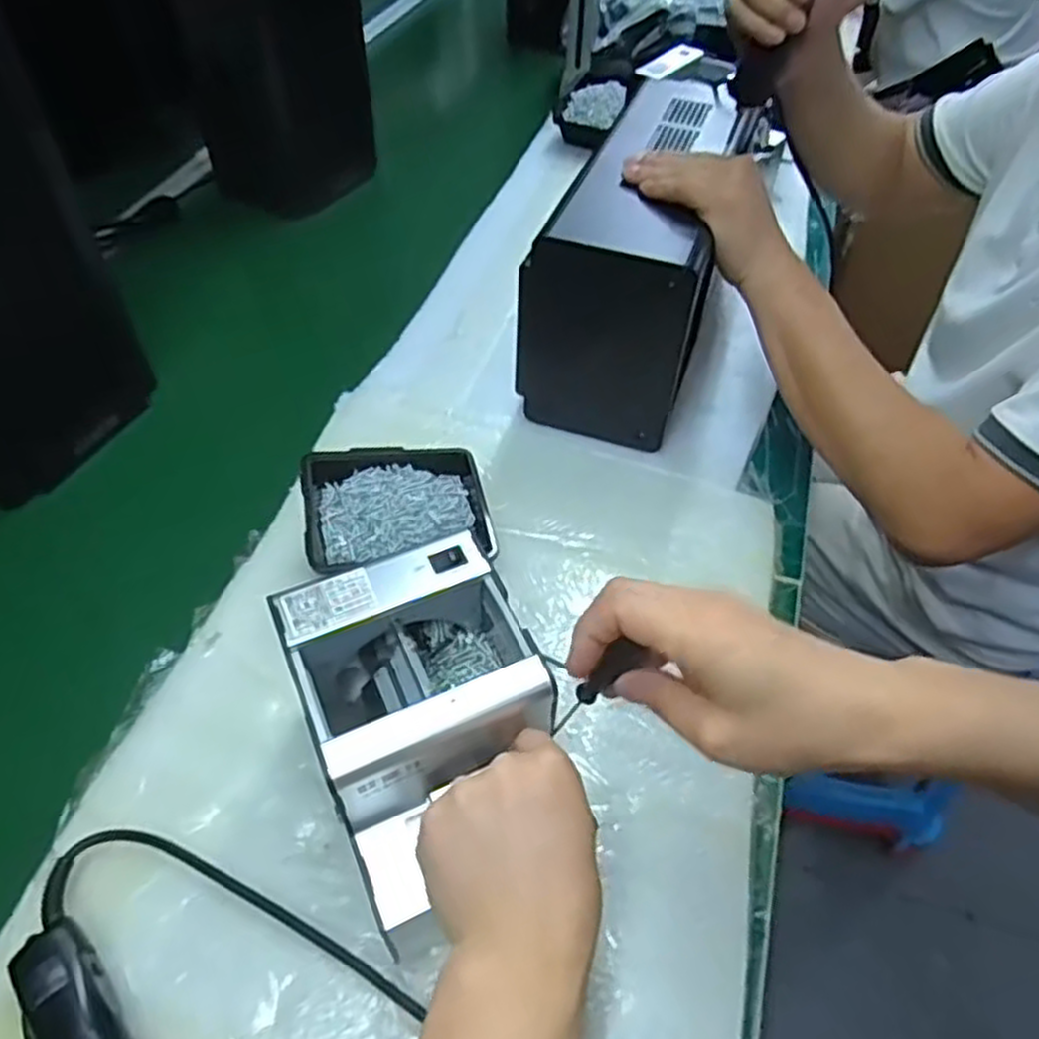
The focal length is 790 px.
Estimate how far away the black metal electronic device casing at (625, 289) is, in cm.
77.8
